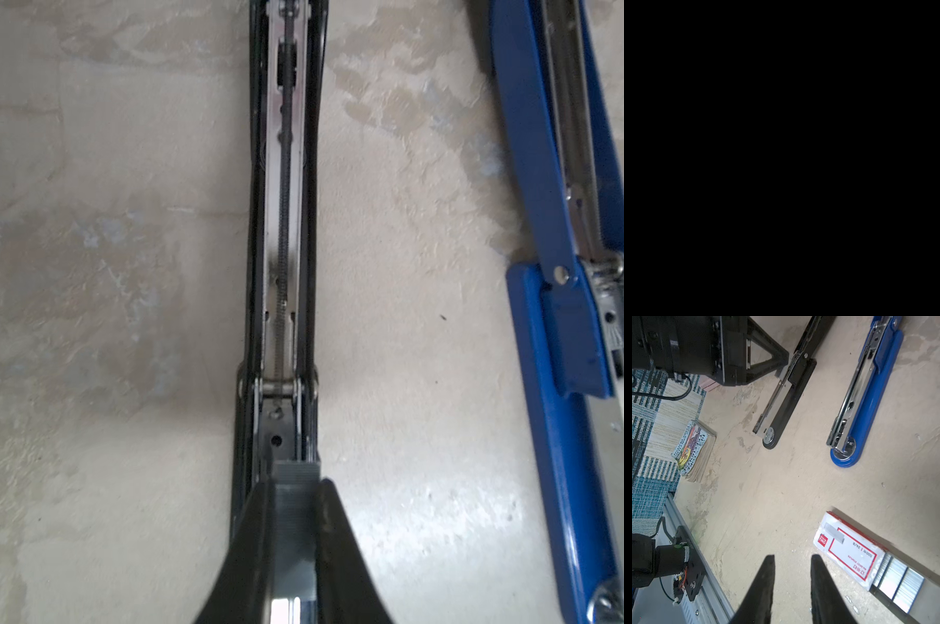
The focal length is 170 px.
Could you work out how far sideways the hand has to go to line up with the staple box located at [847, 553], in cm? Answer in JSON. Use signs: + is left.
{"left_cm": -5.7}
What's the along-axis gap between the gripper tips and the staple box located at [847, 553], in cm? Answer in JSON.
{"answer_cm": 5.8}
